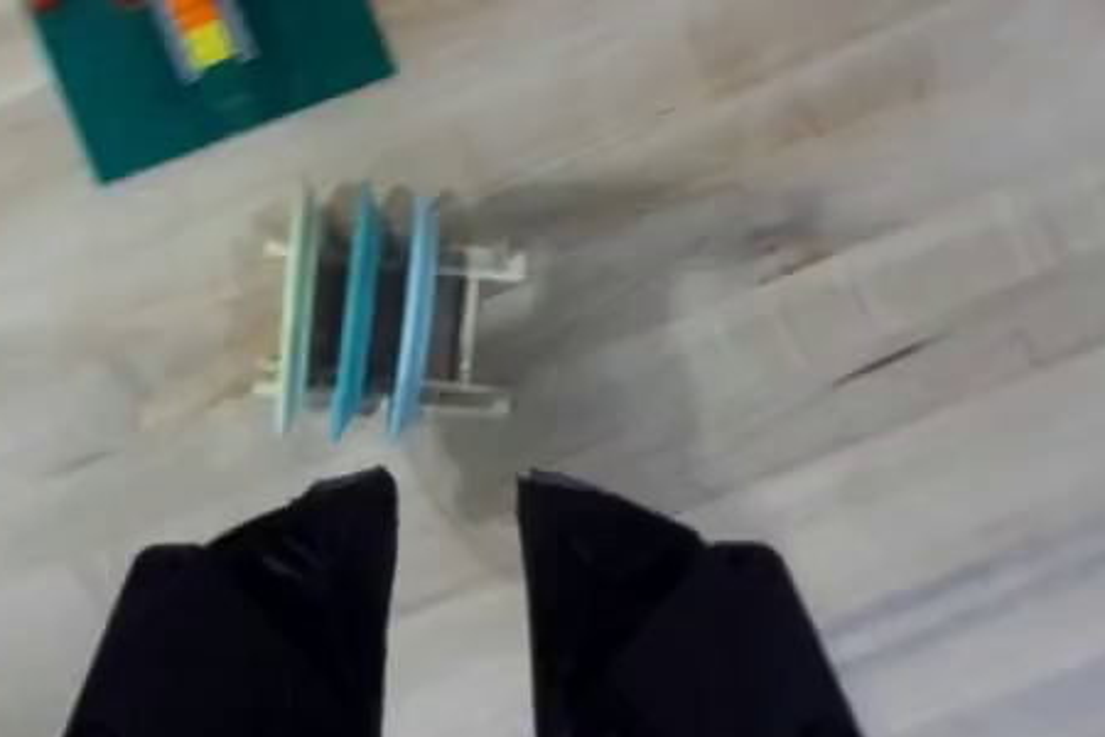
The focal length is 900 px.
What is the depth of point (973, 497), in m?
0.448
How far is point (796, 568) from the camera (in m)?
0.452
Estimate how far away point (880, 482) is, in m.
0.448
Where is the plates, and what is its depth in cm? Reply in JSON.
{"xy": [362, 310], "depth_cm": 34.2}
